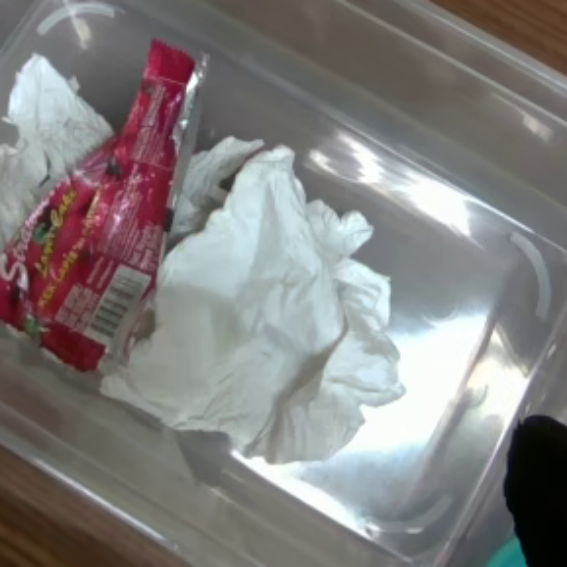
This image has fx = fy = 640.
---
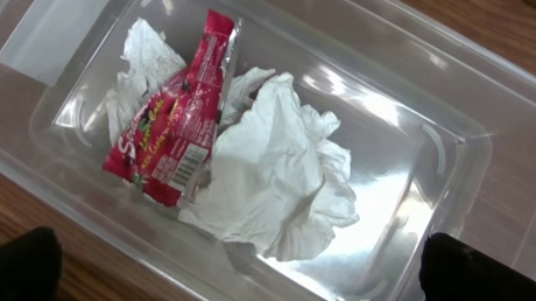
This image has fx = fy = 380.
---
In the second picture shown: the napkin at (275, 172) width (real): 0.104 meters.
